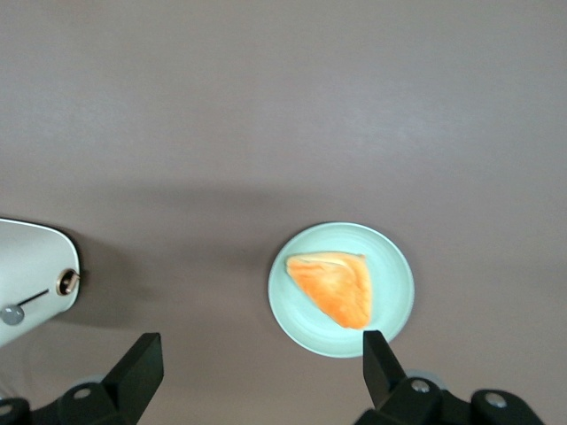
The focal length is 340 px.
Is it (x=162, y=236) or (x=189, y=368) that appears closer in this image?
(x=162, y=236)

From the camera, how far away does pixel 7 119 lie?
49.9cm

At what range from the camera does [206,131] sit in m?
0.480

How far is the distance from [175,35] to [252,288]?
1.221 ft

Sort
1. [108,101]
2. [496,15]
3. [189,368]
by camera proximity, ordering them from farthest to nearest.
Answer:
[189,368]
[108,101]
[496,15]

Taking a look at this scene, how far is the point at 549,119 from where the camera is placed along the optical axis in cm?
44.3

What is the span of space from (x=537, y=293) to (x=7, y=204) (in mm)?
798

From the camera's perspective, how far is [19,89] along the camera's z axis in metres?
0.490

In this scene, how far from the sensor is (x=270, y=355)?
1.733ft

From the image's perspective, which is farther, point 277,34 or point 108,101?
point 108,101

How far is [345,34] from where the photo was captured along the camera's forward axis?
0.446 metres

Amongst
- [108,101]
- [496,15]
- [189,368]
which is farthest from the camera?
[189,368]

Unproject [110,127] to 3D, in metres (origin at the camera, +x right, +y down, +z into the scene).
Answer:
(-0.256, -0.123, 0.489)

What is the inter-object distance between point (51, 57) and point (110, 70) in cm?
8.7

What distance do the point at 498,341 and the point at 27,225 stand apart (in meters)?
0.717

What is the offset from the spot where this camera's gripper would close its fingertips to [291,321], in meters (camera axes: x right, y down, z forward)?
(0.016, 0.107, 0.346)

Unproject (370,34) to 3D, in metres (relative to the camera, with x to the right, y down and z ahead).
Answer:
(0.109, -0.234, 0.444)

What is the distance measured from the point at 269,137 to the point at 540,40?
0.367m

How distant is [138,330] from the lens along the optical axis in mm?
539

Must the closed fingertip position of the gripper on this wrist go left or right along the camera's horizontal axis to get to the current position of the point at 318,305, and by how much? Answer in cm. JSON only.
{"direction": "right", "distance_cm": 5.3}

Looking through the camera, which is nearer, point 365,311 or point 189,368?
point 365,311

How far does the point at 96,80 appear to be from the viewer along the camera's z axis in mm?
480

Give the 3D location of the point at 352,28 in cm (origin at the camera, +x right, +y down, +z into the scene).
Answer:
(8.5, -24.2, 44.4)

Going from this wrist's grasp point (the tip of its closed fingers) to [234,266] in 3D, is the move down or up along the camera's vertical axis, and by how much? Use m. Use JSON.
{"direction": "down", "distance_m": 0.027}

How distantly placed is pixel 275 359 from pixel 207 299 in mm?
140

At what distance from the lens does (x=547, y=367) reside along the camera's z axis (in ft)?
1.634

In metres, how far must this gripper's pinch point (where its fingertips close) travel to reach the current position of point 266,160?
0.350
